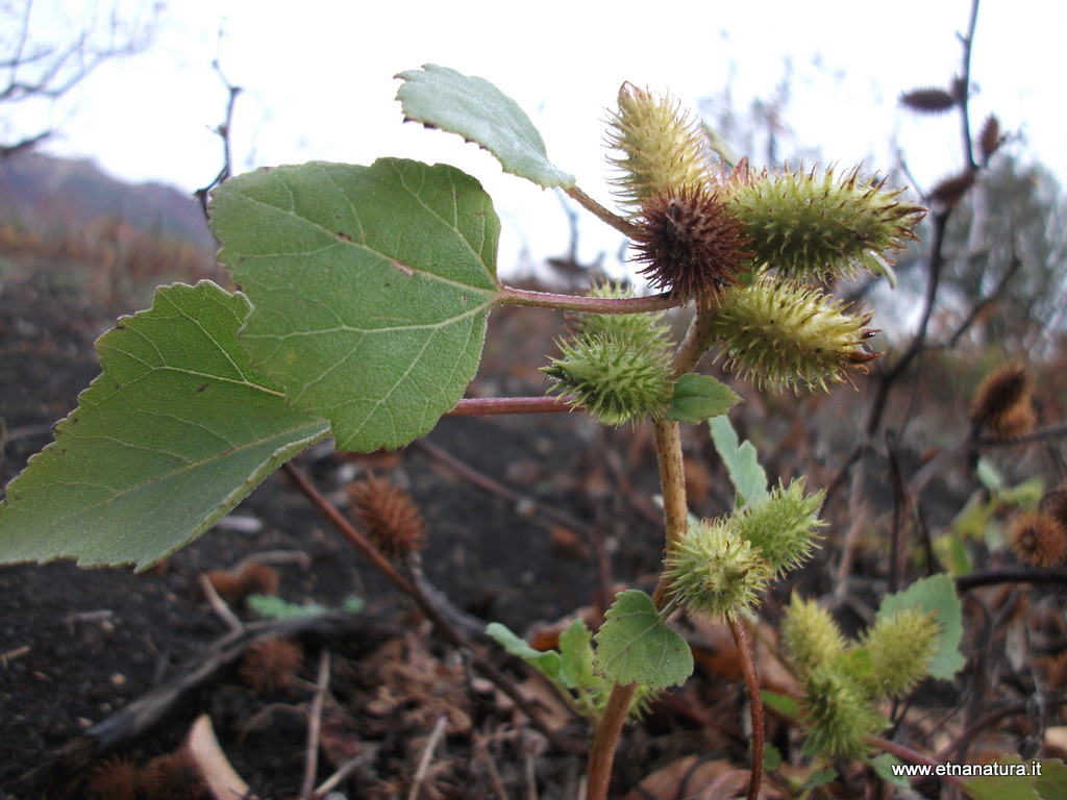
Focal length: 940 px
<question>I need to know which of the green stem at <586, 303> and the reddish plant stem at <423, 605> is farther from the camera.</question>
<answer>reddish plant stem</answer>
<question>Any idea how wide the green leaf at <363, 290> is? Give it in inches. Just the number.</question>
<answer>1.8</answer>
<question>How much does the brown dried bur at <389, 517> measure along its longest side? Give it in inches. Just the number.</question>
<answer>0.8</answer>
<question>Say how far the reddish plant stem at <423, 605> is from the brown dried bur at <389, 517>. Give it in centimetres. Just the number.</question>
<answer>2.2</answer>
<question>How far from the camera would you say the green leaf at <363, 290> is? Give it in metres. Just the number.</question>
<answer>0.145</answer>
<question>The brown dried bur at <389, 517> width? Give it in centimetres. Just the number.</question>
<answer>1.4</answer>
